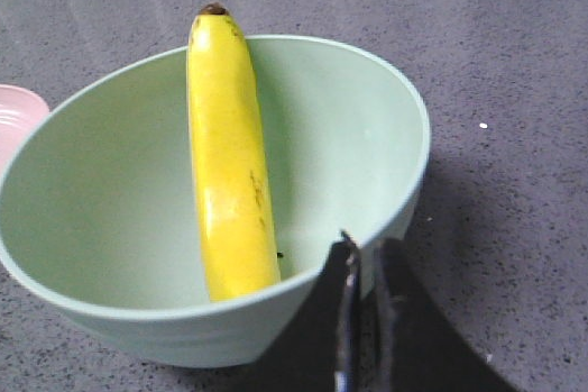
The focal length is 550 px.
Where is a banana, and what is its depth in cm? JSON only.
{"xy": [235, 215], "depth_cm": 27.3}
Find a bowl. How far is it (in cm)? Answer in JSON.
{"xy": [98, 236], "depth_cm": 27.9}
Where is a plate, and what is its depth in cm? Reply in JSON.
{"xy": [20, 108], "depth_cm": 43.7}
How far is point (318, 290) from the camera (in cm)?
9.1
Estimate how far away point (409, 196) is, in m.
0.21
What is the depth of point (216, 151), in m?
0.29
